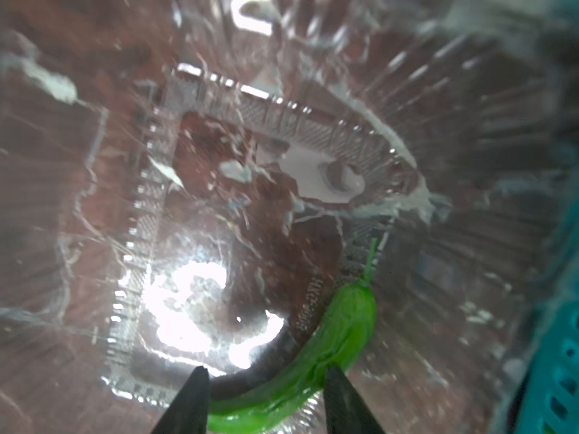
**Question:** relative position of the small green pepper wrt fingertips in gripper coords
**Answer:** Left: 0.3 inches, down: 1.0 inches, forward: 0.1 inches.

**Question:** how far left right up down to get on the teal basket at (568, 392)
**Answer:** Right: 4.6 inches, down: 0.3 inches.

